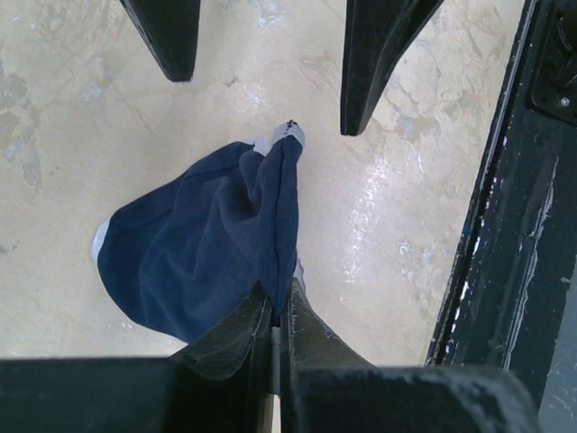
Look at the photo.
need distance point [471, 319] to the underwear seen at [194, 253]
Answer in cm. Just the number. 27.0
distance point [327, 272] and the bench seen at [22, 226]
Answer in cm. Just the number. 25.0
What is the distance between the camera and the underwear seen at [194, 253]? Answer in cm. Just the number. 26.0
Find the depth of the bench seen at [22, 226]. Answer in cm. Just the number. 30.8
please estimate depth for point [473, 274]
Answer in cm. Just the number. 36.9
In terms of depth, which comes first from the camera: point [88, 354] or point [422, 129]? point [88, 354]
Find the distance between point [470, 87] and the camera. Answer in cm. Just the number. 39.3
